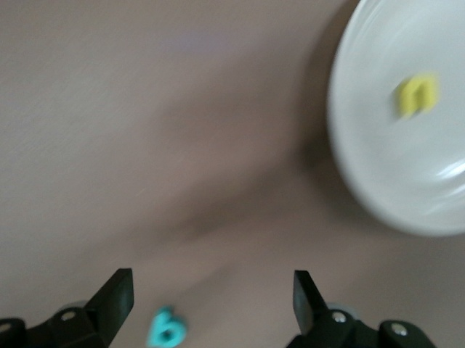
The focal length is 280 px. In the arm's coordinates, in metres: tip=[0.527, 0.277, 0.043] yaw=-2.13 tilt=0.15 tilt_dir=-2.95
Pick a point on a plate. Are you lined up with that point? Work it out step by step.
Plate: at (401, 164)
Where the gripper would land: (212, 238)
Error right in the image: about 0.142 m
Error up in the image: about 0.054 m
Image right, in the arm's axes = (cos(yaw), sin(yaw)) = (cos(-2.13), sin(-2.13)) = (-0.531, -0.848)
Image up, in the arm's axes = (-sin(yaw), cos(yaw)) = (0.848, -0.531)
Move = error right * image right + error up * image up = 0.142 * (-0.531, -0.848) + 0.054 * (0.848, -0.531) = (-0.030, -0.149) m
Goal = tip + move = (0.527, 0.277) + (-0.030, -0.149) = (0.497, 0.128) m
Distance to move = sqrt((-0.030)^2 + (-0.149)^2) = 0.152 m
Lined up (within 0.02 m)? 0.152 >= 0.02, so no
